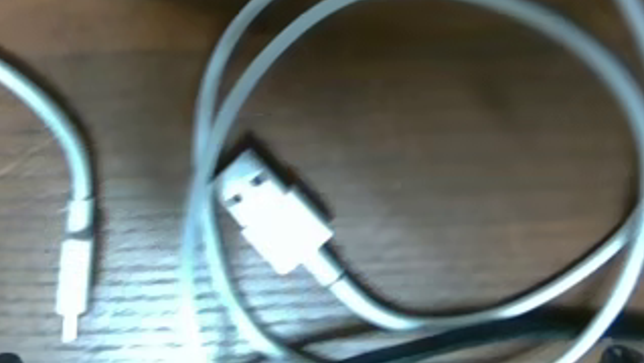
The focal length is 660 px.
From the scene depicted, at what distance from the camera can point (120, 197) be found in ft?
0.48

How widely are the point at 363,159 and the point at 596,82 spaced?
2.09 inches

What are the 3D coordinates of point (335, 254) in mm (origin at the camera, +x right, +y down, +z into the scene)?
(3, 17, 150)

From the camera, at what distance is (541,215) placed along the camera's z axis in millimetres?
150

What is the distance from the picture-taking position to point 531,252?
151 mm

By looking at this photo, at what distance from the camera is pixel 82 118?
0.14 metres

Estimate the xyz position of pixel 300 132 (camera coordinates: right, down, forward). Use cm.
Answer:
(-0.5, -1.1, 14.4)

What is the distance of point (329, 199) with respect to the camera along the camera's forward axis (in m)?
0.15

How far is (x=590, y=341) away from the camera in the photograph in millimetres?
152

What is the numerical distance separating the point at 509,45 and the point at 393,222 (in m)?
0.05

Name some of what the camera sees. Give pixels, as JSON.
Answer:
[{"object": "white cable", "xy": [274, 215]}]

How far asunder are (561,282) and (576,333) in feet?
0.04

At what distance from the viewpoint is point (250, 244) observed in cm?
14.9

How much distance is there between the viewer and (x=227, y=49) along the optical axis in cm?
13.9

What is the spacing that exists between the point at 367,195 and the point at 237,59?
41mm
